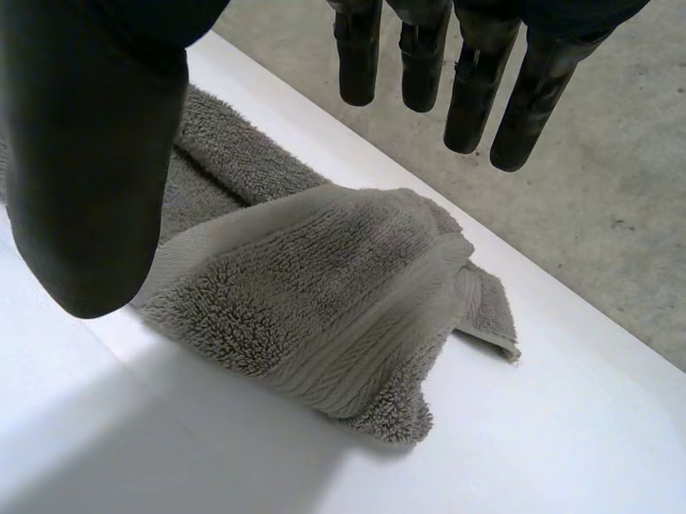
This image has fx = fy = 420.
* **the spot at pixel (298, 216) camera depth:** 20.9 cm
* **the towel near (311, 299) depth:** 19.5 cm
* **greater camera distance (the spot at pixel (382, 96), the spot at pixel (482, 409)):** the spot at pixel (382, 96)
* **measured depth of the spot at pixel (259, 59):** 71.1 cm
* **camera-to-spot at pixel (344, 117) distance:** 67.3 cm
